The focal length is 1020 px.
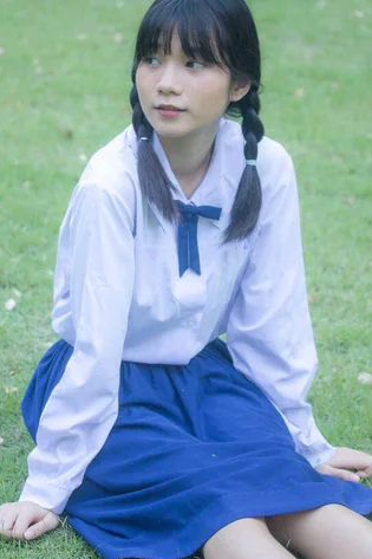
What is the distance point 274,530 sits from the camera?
8.03 ft

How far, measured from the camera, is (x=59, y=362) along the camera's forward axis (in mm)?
2770

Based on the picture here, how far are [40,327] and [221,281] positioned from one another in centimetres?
123

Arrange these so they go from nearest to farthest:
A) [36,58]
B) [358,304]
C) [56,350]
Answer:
[56,350], [358,304], [36,58]

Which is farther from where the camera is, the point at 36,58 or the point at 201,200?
the point at 36,58

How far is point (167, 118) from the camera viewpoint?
8.25ft

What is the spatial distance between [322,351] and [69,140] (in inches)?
99.4

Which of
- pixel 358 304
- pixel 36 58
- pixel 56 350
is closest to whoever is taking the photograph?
pixel 56 350

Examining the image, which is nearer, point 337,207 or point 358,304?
point 358,304

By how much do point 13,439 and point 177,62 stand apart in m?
1.27

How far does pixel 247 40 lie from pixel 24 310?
66.7 inches

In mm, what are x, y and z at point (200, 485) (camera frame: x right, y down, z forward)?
(32, 469, 2334)

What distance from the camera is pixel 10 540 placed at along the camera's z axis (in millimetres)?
2540

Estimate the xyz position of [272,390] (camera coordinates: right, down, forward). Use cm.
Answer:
(24, 30, 280)

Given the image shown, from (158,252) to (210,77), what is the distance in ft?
1.50

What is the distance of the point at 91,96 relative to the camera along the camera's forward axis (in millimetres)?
6438

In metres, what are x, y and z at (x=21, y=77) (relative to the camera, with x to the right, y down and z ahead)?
(-1.09, -1.34, 6.76)

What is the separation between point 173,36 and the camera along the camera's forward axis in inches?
95.9

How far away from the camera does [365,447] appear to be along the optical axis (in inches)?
122

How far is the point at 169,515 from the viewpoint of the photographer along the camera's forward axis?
2365mm

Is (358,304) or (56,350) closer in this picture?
(56,350)

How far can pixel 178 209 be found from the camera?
8.55 ft

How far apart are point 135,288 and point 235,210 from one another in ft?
1.10
